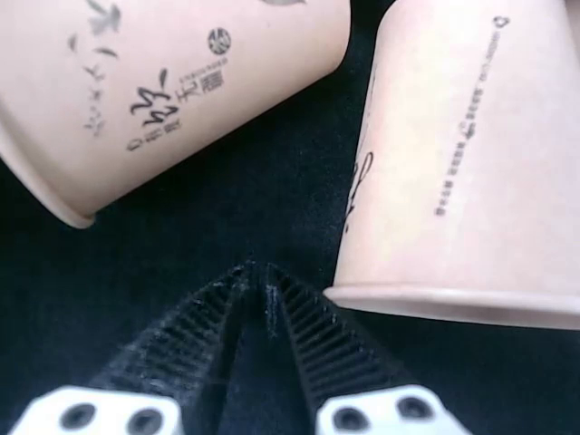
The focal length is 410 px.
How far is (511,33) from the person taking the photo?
105mm

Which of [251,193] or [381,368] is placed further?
[251,193]

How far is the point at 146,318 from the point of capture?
13.6 centimetres

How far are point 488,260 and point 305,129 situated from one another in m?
0.083

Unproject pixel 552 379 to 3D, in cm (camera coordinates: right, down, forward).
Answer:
(10.1, 6.4, 15.6)

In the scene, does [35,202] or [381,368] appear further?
[35,202]

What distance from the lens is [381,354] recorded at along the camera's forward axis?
9.0cm

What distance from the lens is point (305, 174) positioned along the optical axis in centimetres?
14.9

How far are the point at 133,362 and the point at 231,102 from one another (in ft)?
0.224

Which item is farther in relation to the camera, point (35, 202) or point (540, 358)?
point (540, 358)

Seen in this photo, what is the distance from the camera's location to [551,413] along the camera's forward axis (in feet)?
0.506

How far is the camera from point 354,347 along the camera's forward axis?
0.092 meters

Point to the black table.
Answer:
(218, 199)

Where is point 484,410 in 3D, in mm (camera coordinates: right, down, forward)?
(73, 73, 150)

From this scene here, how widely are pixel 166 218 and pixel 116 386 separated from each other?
6.8 cm

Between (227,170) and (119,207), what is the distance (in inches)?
1.51

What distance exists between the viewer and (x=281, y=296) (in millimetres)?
114

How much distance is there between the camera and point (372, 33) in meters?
0.159
